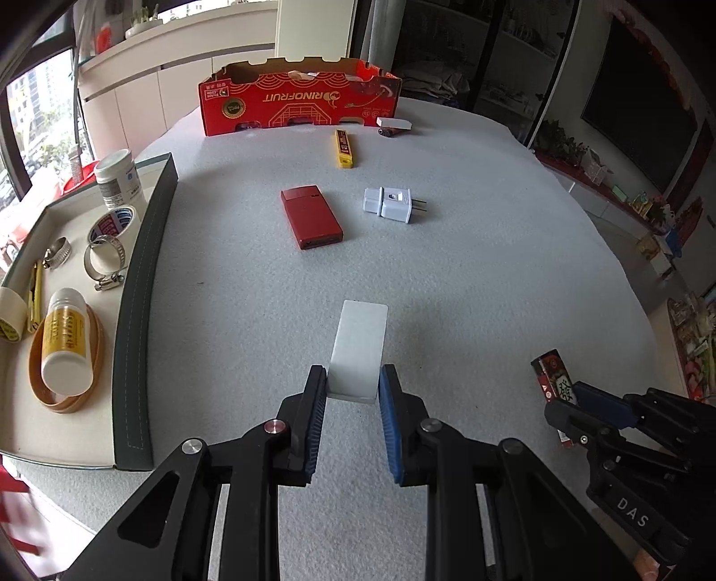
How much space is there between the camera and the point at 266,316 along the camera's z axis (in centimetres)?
16.4

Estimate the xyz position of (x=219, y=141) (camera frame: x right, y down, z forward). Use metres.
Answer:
(-0.181, -0.225, 0.297)

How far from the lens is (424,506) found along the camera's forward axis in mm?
112

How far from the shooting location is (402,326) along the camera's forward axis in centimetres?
17.2

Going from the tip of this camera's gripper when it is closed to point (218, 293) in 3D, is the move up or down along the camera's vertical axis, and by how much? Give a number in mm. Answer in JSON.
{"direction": "up", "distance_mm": 42}

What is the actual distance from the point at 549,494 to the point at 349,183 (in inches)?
10.98

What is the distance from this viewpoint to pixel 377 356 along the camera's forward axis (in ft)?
0.40

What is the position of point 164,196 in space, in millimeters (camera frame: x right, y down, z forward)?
(-170, -99, 193)

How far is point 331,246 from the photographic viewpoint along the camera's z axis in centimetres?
20.4

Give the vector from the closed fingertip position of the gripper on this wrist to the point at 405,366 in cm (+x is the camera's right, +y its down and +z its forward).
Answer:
(3.2, 0.1, 2.7)

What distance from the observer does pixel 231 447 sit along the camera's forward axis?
0.07 meters

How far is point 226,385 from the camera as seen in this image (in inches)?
5.40

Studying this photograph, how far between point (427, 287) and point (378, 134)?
27.8 cm

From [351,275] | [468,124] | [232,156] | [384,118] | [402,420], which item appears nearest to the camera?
[402,420]

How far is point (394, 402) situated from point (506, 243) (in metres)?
0.23

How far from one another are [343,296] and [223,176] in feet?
0.65

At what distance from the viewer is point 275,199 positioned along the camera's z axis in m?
0.23

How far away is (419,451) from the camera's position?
7.2 cm

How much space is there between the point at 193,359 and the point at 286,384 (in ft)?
0.20

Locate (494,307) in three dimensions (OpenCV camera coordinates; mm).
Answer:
(110, 2, 191)

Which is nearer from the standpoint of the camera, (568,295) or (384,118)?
(568,295)

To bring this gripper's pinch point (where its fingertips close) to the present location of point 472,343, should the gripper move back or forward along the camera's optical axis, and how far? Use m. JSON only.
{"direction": "forward", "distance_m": 0.041}

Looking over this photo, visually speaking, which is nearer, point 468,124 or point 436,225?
point 436,225

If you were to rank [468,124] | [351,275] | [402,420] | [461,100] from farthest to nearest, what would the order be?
[461,100] → [468,124] → [351,275] → [402,420]

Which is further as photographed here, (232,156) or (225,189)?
(232,156)

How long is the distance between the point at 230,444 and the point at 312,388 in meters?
0.04

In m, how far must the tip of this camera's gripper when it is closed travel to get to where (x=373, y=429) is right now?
0.03
